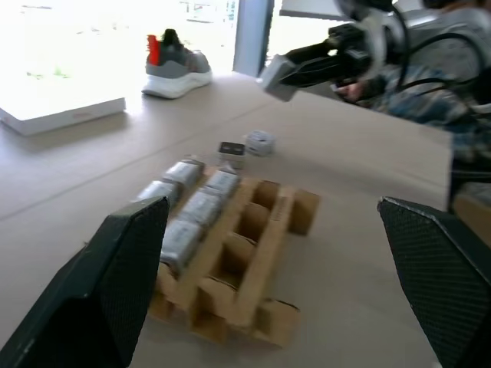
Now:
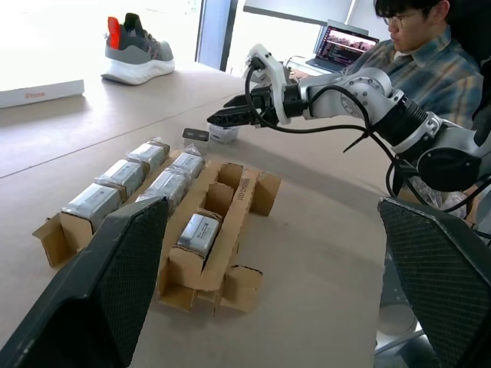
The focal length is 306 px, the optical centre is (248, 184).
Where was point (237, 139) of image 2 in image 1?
[275, 151]
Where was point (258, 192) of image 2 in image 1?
[296, 211]
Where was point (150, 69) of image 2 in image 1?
[188, 82]
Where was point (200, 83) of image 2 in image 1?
[238, 93]
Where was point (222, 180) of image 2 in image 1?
[257, 199]
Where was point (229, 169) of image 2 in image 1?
[265, 187]
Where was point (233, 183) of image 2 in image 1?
[269, 203]
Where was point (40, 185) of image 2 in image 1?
[82, 205]
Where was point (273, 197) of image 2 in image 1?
[312, 216]
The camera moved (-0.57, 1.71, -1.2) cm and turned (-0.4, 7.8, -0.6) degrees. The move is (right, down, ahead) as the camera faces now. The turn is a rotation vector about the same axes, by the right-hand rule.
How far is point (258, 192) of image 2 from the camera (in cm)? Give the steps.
Match in image 1: (296, 211)
Lens distortion: small
Without the rotation = (296, 211) rotated by (0.4, -7.8, 0.6) degrees = (254, 209)
Disparity in y = 209 - 192 = 17 px
Pixels from centre = 209 - 184 = 25 px
Depth = (focal length × move down - pixels from centre × move ahead) / disparity = (306 × 1.71 - 25 × (-1.2)) / 17 = (523.26 - (-30)) / 17 = 553.26 / 17 = 32.5 cm
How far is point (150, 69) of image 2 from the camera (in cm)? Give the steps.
Match in image 1: (188, 82)
Lens distortion: small
Without the rotation = (188, 82) rotated by (0.4, -7.8, 0.6) degrees = (144, 75)
Disparity in x = 144 - 150 = -6 px, too small to triangulate
Depth ≈ 62.6 cm
